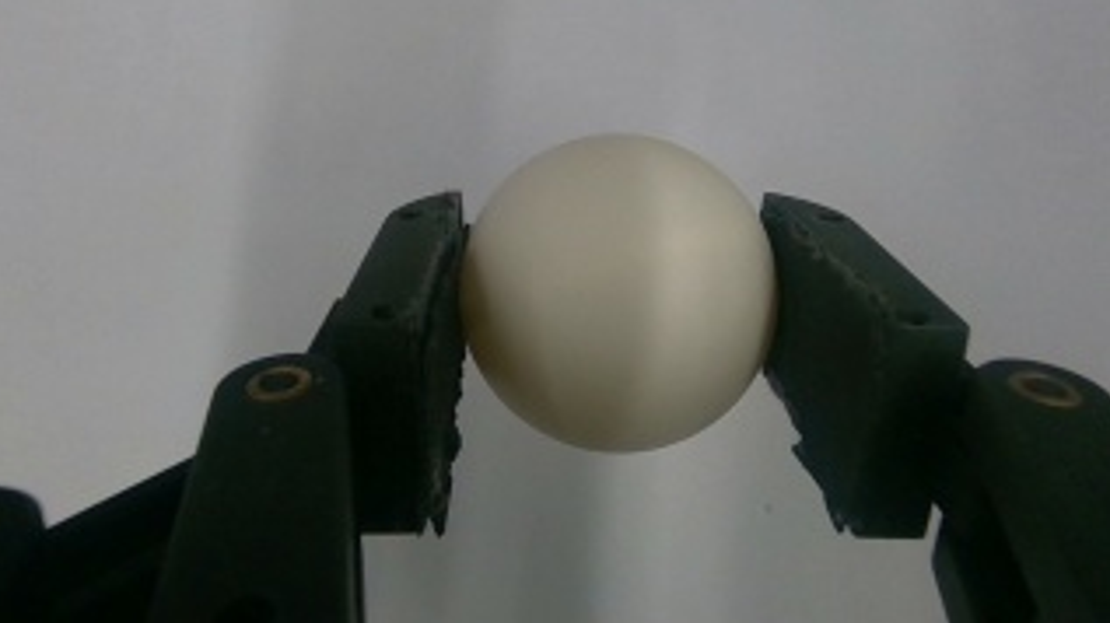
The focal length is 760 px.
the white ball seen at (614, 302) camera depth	7.6 cm
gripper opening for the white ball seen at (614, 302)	3.4 cm
